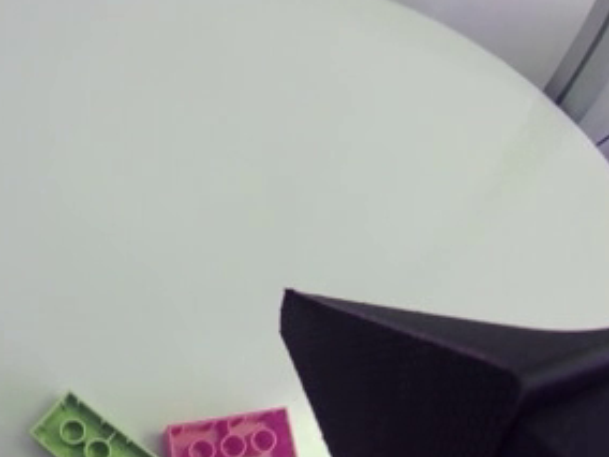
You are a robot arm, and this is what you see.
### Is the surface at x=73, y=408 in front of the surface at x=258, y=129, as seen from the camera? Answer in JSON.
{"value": true}

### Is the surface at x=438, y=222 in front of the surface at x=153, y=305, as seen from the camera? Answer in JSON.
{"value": false}

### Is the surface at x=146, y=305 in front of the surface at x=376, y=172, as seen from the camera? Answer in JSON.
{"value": true}

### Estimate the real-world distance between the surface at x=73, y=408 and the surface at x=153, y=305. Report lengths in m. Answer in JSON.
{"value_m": 0.081}

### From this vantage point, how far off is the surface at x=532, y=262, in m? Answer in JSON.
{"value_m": 0.404}

